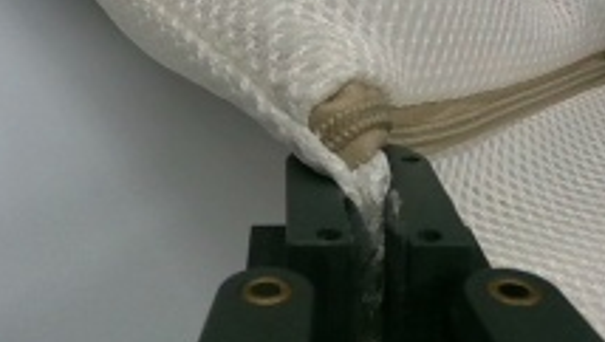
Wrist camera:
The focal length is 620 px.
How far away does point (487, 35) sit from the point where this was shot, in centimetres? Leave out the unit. 17.8
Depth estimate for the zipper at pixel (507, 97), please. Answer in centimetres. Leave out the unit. 19.0
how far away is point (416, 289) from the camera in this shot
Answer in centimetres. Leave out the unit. 7.8
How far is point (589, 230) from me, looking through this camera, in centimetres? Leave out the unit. 16.4
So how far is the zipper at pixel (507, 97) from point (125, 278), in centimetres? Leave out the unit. 12.4
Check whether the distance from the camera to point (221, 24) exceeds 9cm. yes
